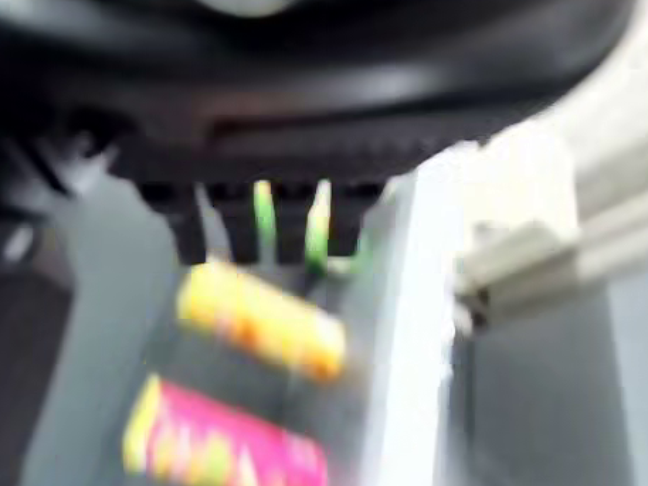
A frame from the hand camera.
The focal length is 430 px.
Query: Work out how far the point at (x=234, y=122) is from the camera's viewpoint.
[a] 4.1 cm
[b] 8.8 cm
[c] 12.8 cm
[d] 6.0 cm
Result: d
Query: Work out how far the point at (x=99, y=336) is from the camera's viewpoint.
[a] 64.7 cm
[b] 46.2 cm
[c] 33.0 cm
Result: b
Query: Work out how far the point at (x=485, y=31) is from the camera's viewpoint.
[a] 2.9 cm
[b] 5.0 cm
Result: b
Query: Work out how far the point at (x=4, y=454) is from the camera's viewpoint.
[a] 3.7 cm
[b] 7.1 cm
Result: b
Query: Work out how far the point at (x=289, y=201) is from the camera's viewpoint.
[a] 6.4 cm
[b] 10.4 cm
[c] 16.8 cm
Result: b
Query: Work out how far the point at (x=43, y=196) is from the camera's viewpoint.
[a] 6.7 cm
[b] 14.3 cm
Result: a
